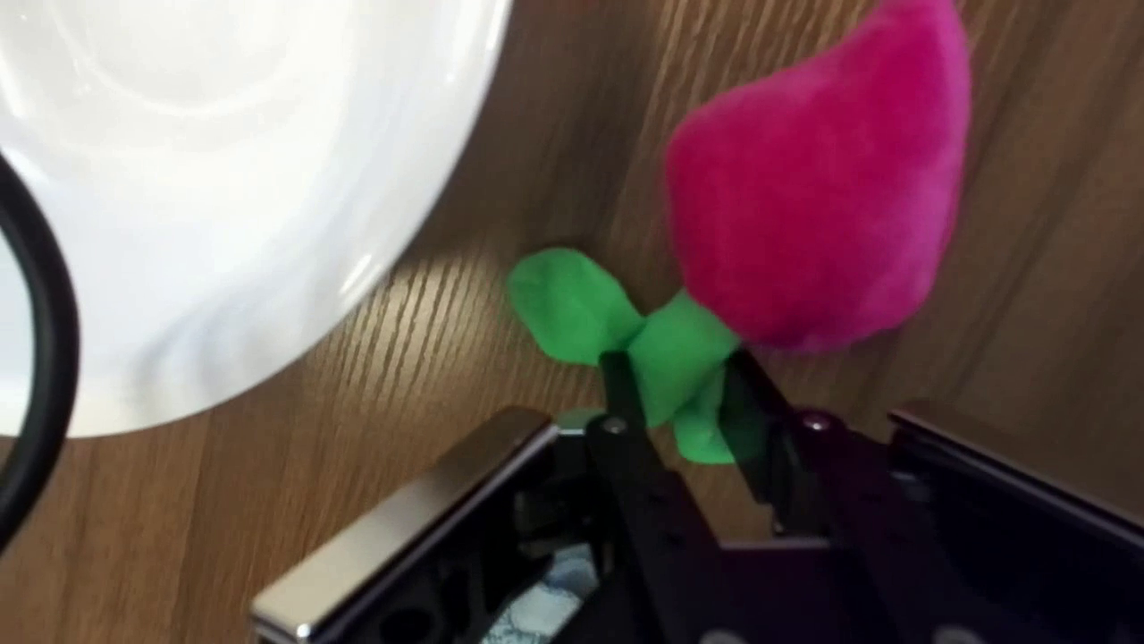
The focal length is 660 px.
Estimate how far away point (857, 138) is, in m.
0.127
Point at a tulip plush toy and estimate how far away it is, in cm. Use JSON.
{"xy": [816, 159], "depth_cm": 13.0}
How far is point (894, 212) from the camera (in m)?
0.128
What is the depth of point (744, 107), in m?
0.139
